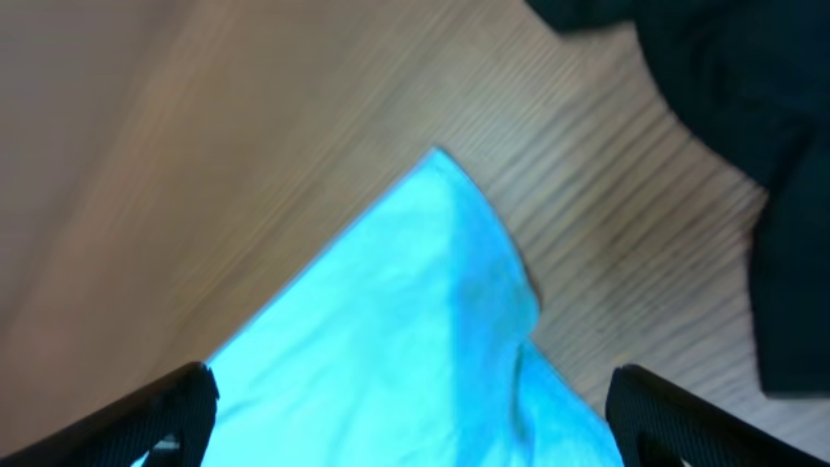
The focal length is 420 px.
remaining TCP advance to the cloth seen at 735,52	14.4 cm
Vertical end effector aim correction toward the cloth seen at 735,52 (wrist cam)	up
fingertip-to-cloth seen at 735,52 lateral offset	right 15.3 cm
